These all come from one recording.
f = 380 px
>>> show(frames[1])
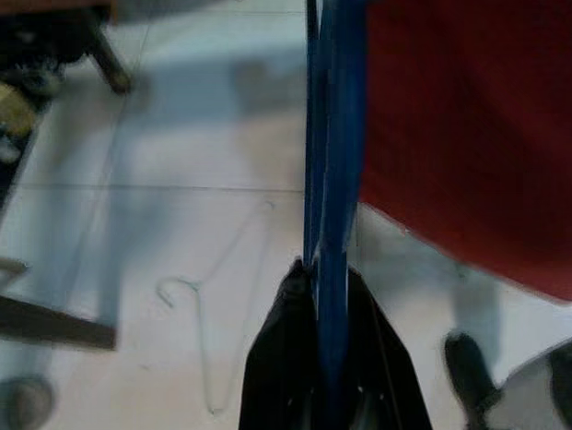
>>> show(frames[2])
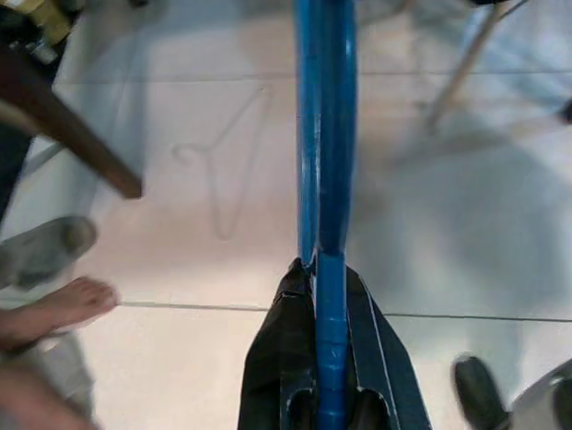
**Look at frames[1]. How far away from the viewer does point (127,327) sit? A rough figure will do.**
27 inches

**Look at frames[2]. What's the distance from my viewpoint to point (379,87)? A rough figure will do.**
34 inches

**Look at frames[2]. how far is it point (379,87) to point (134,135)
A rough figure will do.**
23 inches

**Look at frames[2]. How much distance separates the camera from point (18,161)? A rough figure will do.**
35 inches

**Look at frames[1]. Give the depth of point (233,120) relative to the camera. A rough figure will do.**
34 inches

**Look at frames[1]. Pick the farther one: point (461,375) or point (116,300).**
point (116,300)

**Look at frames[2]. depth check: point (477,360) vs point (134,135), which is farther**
point (134,135)

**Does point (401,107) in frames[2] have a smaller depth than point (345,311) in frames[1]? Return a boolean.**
false

